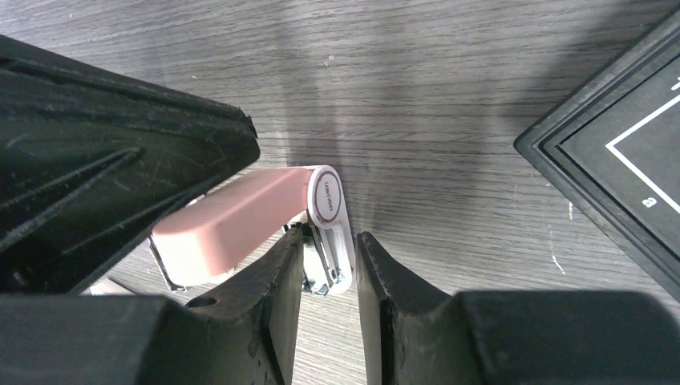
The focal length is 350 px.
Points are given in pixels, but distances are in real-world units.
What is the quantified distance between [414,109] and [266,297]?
85mm

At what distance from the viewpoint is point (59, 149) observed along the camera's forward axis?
78 mm

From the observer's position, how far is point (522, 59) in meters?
0.105

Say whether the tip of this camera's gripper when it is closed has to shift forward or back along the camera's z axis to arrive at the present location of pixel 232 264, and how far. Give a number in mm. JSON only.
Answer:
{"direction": "back", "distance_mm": 50}

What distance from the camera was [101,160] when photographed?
8.5 cm

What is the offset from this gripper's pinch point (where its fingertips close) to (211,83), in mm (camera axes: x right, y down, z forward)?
(-55, -71, 12)

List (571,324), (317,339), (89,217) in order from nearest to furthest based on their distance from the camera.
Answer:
(571,324)
(89,217)
(317,339)

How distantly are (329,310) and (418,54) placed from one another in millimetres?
133

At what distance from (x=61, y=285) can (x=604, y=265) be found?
166 millimetres

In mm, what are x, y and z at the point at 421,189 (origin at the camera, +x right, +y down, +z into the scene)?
(33, -3, 136)

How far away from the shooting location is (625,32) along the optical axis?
0.092 metres

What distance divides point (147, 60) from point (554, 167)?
0.184 m

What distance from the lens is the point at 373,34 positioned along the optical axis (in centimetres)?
12.1

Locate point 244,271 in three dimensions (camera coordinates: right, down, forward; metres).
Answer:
(-0.025, 0.021, 0.096)

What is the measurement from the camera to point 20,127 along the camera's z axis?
71 millimetres

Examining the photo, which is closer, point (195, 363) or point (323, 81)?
point (195, 363)

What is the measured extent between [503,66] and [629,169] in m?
0.045

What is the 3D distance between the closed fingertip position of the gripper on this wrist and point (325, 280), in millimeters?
19

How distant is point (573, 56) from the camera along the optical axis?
99 mm

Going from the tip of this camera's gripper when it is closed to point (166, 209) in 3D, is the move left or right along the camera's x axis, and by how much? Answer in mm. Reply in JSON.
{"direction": "left", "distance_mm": 47}

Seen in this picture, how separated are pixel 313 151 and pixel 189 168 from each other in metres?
0.060

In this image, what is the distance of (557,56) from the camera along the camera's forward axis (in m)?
0.100

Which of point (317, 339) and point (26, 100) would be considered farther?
point (317, 339)

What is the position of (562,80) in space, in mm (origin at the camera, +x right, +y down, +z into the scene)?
(68, -35, 102)

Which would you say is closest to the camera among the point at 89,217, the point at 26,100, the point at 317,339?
the point at 26,100

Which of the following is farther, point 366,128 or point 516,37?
point 366,128

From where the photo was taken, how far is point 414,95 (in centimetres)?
12.3
